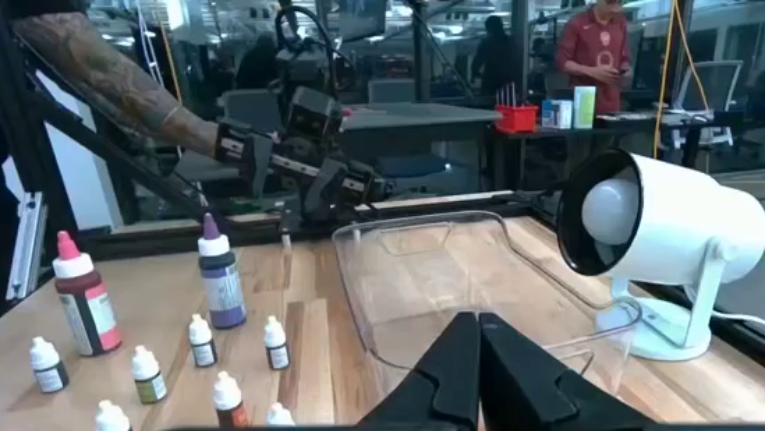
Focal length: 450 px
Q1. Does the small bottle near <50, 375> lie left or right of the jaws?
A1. left

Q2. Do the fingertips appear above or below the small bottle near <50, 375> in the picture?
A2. Above

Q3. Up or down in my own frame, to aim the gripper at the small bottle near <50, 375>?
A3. down

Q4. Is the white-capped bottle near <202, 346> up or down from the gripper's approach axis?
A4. down

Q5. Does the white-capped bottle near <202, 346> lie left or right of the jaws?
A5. left

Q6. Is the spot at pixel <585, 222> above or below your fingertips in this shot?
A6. Above

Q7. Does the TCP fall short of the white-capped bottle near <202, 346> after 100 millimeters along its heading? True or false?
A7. True

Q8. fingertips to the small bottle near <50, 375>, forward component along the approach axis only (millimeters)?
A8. 219

